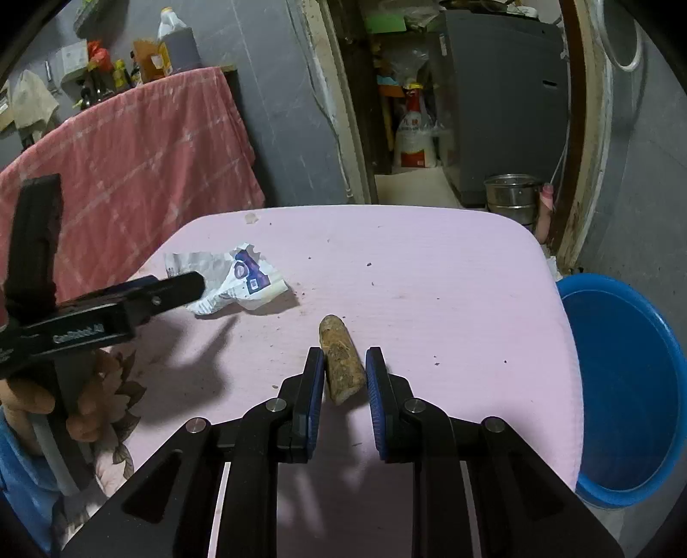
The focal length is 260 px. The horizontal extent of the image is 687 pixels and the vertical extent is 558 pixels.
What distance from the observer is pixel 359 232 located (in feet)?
0.748

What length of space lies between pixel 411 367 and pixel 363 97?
4.666ft

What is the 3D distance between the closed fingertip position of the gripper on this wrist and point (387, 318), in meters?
0.044

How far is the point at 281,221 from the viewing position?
0.272m

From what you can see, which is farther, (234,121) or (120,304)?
(234,121)

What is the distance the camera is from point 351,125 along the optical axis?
58.5 centimetres

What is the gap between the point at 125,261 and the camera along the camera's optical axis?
0.297m

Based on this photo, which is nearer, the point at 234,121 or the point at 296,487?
the point at 296,487

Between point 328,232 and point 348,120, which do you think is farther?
point 348,120

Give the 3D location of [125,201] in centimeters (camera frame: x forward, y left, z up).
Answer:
(28.3, 32.3, 12.6)

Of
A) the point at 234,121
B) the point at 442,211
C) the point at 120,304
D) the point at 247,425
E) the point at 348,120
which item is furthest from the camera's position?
the point at 348,120

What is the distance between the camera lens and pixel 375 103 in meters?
1.137

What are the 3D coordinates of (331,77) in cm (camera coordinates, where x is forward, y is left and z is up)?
(48.0, 2.2, 49.3)

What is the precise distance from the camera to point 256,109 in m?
0.554

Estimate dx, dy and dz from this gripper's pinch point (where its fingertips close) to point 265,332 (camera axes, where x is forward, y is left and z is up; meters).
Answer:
(0.041, 0.052, 0.005)

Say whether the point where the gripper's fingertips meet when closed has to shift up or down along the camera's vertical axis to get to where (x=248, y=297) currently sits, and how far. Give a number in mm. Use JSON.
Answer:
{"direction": "up", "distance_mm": 28}

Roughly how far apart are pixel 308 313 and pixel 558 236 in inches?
37.43

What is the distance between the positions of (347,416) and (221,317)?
125mm

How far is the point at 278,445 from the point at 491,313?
0.453 feet

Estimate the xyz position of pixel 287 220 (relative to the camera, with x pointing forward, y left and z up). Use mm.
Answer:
(271, 56, 69)

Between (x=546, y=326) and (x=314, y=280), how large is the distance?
165mm

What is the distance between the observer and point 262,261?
0.659 feet

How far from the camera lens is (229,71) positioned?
460 mm

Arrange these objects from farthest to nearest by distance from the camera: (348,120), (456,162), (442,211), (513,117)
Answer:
(456,162)
(513,117)
(348,120)
(442,211)

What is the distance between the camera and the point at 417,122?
1244 millimetres

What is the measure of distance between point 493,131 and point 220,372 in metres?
1.087

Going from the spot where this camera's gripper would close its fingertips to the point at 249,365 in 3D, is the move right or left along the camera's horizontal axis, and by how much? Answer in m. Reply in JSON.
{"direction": "left", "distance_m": 0.058}
